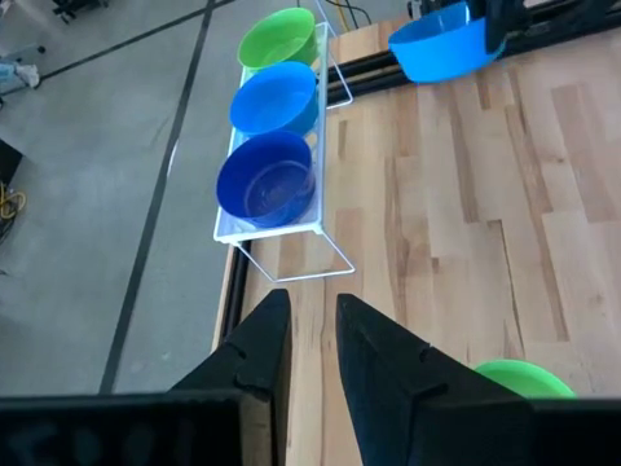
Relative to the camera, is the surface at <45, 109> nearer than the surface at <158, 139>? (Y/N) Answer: N.
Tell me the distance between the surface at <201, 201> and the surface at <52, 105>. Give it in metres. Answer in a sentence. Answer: My estimate is 2.13 m.
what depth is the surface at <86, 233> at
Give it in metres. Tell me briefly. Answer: 2.24 m from the camera.
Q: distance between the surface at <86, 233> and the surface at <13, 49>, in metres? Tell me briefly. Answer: Straight line: 3.16 m.
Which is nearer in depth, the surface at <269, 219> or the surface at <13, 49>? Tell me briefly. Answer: Should be the surface at <269, 219>.
